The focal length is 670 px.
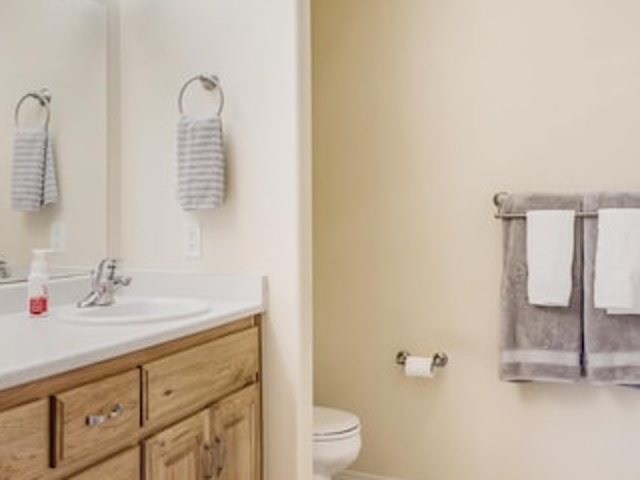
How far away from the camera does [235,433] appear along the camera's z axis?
1.98 metres

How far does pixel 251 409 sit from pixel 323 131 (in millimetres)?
1369

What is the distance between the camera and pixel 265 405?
218 cm

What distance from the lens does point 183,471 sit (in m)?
1.69

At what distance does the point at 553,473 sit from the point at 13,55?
8.09 ft

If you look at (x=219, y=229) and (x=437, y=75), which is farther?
(x=437, y=75)

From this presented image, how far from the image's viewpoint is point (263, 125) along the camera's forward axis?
215cm

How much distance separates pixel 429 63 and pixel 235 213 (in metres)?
1.17

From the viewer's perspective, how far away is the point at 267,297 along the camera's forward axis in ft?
7.09

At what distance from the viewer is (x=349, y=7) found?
9.62 feet

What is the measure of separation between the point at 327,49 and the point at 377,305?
115 centimetres

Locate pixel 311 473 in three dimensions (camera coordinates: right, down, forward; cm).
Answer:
(-4, 77, 226)

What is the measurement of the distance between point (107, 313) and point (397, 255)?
4.38 feet

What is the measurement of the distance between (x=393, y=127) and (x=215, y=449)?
160 cm

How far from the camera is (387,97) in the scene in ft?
9.47

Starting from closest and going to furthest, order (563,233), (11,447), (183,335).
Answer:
(11,447) → (183,335) → (563,233)

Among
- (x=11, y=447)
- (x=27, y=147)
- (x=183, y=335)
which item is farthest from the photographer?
(x=27, y=147)

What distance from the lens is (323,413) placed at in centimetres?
272

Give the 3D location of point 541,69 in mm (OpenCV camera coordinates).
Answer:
(846, -667, 2704)

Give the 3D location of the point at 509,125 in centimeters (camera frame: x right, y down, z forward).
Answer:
(74, -46, 275)

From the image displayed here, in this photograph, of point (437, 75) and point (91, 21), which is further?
point (437, 75)

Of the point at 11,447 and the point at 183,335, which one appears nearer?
the point at 11,447

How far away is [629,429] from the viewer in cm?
265
